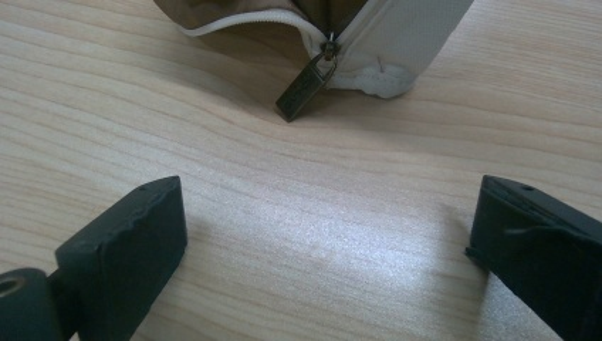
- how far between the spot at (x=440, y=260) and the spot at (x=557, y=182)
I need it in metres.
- I get 0.054 metres.
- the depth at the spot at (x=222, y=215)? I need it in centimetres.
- It's 10.5 centimetres away.
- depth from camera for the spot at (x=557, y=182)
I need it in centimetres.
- It's roughly 10.9 centimetres from the lens.
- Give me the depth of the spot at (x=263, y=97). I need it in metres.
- 0.127 metres from the camera.
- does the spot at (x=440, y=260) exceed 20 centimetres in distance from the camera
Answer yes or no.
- no
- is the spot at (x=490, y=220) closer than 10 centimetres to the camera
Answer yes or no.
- yes
